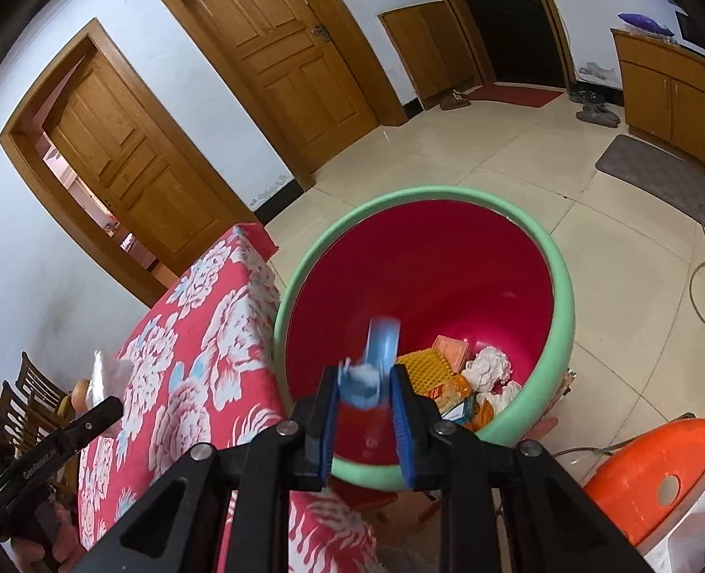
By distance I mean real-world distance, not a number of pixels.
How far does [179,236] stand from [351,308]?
6.772 feet

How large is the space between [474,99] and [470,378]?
224.1 cm

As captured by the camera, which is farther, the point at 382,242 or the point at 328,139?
the point at 328,139

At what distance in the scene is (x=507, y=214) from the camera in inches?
7.49

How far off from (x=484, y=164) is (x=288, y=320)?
124.4 centimetres

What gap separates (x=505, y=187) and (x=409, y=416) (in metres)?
1.159

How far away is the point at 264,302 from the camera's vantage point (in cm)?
28.9

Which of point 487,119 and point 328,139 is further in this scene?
point 328,139

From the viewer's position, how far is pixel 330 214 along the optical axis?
1477mm

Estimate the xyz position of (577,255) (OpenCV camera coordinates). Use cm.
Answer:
(66.2, -10.1, 65.8)

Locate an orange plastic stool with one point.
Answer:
(651,482)

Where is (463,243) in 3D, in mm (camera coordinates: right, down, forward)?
(108, -43, 265)

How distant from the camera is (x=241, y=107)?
4.541 ft

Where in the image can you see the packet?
(102, 378)

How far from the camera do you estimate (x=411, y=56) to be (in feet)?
5.293

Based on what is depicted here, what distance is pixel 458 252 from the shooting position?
278 mm

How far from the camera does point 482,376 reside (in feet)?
1.035

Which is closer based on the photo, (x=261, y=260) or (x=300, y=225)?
(x=261, y=260)

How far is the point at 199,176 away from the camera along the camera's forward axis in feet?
5.319
